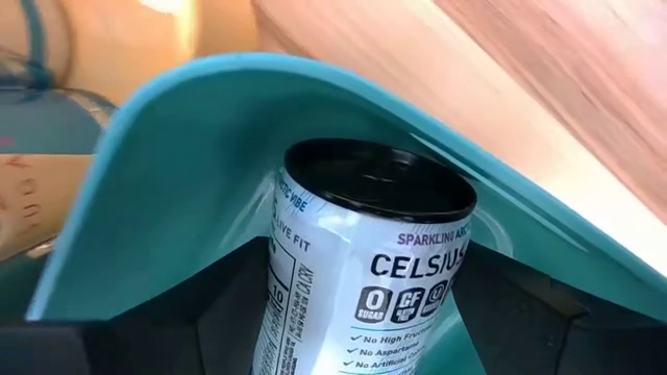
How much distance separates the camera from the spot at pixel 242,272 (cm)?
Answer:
7.7 cm.
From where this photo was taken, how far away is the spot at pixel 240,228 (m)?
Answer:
0.145 m.
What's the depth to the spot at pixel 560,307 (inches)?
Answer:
2.4 in.
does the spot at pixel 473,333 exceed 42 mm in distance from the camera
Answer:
Yes.
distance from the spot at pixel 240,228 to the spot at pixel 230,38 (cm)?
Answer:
7.6 cm.
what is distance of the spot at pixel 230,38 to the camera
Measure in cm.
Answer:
12.4 cm.
